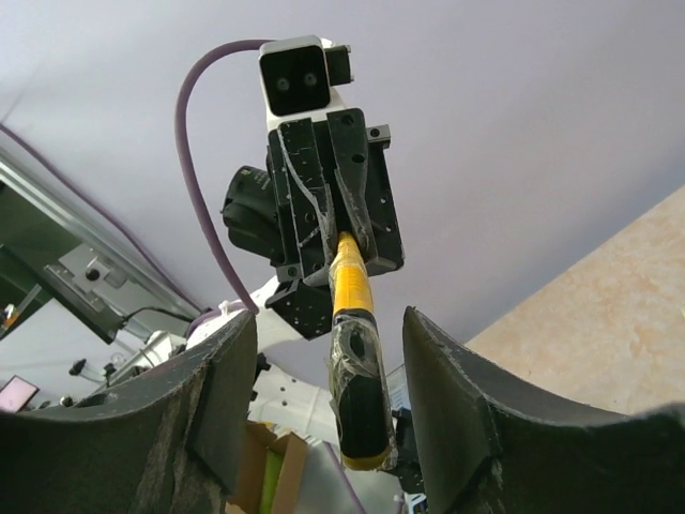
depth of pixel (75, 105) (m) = 0.675
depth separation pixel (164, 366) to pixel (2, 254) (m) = 0.565
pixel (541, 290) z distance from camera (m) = 0.751
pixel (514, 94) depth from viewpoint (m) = 0.667
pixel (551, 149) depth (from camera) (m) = 0.703
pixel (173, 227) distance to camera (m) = 0.767
